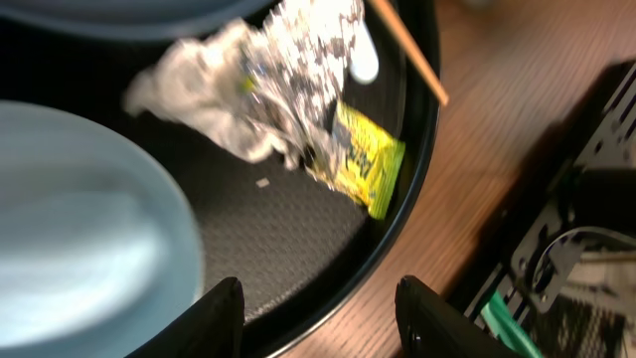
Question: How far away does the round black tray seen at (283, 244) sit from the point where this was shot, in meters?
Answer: 0.192 m

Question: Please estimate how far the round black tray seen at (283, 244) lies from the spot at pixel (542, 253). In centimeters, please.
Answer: 21.6 cm

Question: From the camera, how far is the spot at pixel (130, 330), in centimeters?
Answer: 14.8 cm

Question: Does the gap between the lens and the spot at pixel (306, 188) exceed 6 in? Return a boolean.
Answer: true

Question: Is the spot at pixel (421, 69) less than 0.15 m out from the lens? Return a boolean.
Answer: false

